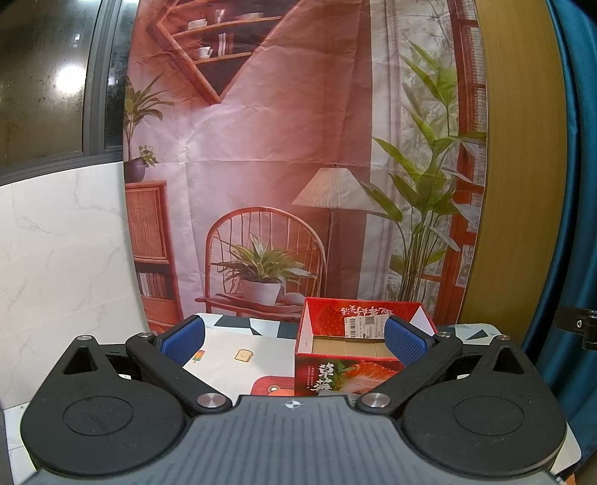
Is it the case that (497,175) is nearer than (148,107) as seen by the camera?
Yes

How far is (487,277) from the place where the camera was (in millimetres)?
771

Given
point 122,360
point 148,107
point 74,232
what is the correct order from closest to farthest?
point 122,360
point 148,107
point 74,232

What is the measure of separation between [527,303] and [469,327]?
0.767 feet

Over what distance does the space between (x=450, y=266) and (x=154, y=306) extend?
43.99 inches

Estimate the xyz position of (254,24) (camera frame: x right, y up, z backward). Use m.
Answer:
(-0.121, 0.700, -0.638)

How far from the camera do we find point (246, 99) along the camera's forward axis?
0.73 meters

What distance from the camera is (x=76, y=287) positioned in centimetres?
91.7

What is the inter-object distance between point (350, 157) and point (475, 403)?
0.78 m

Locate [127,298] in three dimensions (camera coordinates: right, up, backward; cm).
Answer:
(-77.4, -21.8, -111.5)

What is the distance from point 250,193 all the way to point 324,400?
80.8 cm

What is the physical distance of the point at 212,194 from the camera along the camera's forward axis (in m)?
0.85

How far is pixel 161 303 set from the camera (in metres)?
1.01

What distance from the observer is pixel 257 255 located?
892 millimetres

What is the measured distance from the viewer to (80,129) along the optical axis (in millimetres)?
895

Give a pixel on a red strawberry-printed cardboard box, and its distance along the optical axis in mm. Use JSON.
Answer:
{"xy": [336, 373], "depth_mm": 485}

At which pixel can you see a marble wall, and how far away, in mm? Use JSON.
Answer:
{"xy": [56, 243], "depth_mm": 820}

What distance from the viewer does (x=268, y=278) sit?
35.94 inches

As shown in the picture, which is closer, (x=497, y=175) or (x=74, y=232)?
(x=497, y=175)

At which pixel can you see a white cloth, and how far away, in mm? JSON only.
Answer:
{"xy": [231, 354], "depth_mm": 655}
